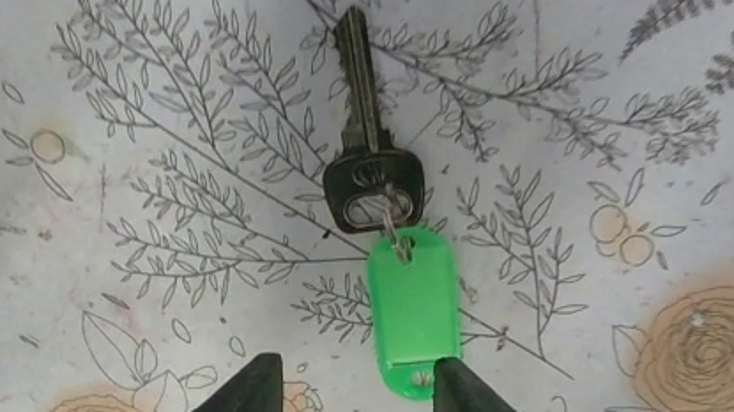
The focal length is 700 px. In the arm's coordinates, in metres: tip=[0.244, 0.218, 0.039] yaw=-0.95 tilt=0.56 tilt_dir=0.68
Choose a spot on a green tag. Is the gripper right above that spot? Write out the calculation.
Green tag: at (411, 294)
Where the gripper would land: (363, 318)
Offset right in the image ≈ 0.012 m
Offset up in the image ≈ 0.010 m
Image right, in the arm's axes = (cos(yaw), sin(yaw)) = (cos(-0.95), sin(-0.95)) = (0.582, -0.813)
Image up, in the arm's axes = (-sin(yaw), cos(yaw)) = (0.813, 0.582)
Move = offset right × image right + offset up × image up = 0.012 × (0.582, -0.813) + 0.010 × (0.813, 0.582) = (0.015, -0.004) m
Goal = tip + move = (0.244, 0.218) + (0.015, -0.004) = (0.259, 0.214) m
Distance to move = √(0.015² + (-0.004)²) = 0.016 m
Lined up (within 0.02 m)? 0.016 < 0.02, so yes
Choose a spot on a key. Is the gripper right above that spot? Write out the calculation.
Key: at (372, 174)
Where the gripper would land: (363, 318)
Offset right in the image ≈ 0.002 m
Offset up in the image ≈ 0.039 m
Image right, in the arm's axes = (cos(yaw), sin(yaw)) = (cos(-0.95), sin(-0.95)) = (0.582, -0.813)
Image up, in the arm's axes = (-sin(yaw), cos(yaw)) = (0.813, 0.582)
Move = offset right × image right + offset up × image up = 0.002 × (0.582, -0.813) + 0.039 × (0.813, 0.582) = (0.033, 0.021) m
Goal = tip + move = (0.244, 0.218) + (0.033, 0.021) = (0.277, 0.239) m
Distance to move = √(0.033² + 0.021²) = 0.039 m
Lined up (within 0.02 m)? 0.039 ≥ 0.02, so no
